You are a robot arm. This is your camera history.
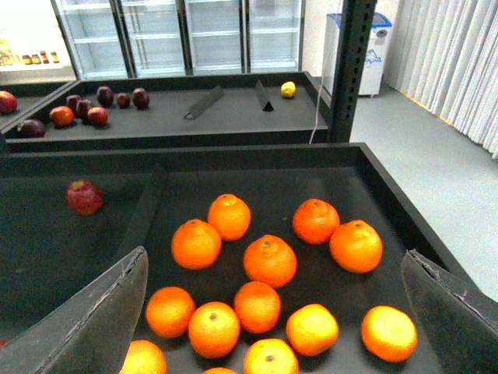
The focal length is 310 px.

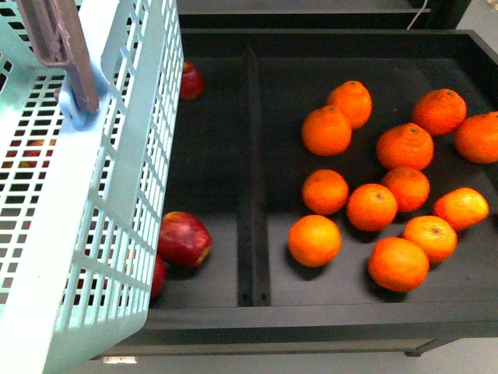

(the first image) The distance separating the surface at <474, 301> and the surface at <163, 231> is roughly 68.6 centimetres.
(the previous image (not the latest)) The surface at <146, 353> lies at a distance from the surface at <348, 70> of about 79.0 centimetres.
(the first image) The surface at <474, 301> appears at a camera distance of 7.4 centimetres.
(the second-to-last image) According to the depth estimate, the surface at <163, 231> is 70.8 centimetres from the camera.
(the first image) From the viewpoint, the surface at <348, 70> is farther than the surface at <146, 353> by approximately 41.2 centimetres.
